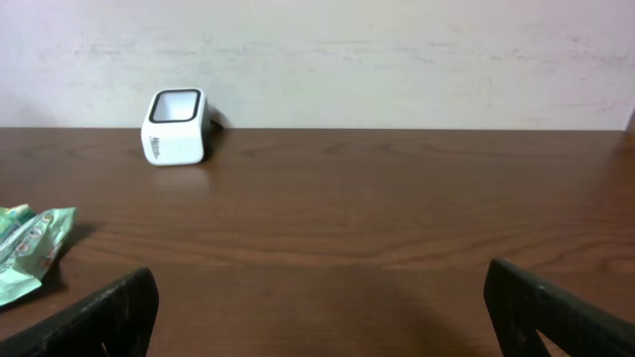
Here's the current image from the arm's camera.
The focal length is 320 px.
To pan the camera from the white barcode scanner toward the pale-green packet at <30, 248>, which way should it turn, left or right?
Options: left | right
left
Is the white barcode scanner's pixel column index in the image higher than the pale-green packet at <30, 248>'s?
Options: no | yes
yes
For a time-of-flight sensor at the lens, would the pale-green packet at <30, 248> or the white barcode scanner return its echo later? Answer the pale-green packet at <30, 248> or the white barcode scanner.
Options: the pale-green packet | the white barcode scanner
the white barcode scanner
